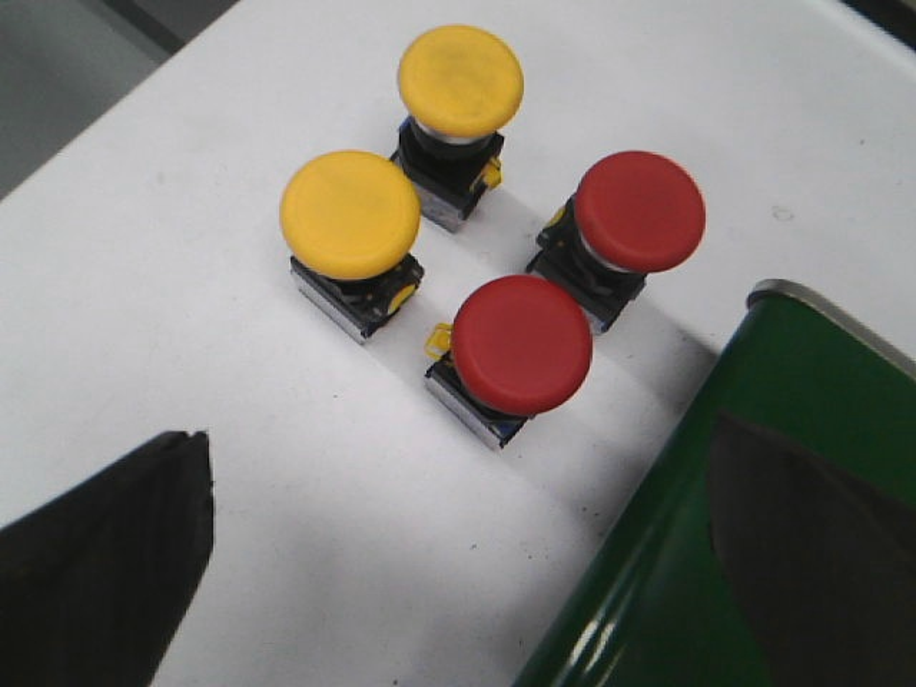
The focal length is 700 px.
- Putting the red button at (520, 335) and the yellow button at (351, 203) in a lunchbox without changing their sideways order in the image, on which side does the red button at (520, 335) end up: left or right?
- right
- If someone behind the camera can't find the red button at (520, 335), should I say check to the left or right of the yellow button at (351, 203)?
- right
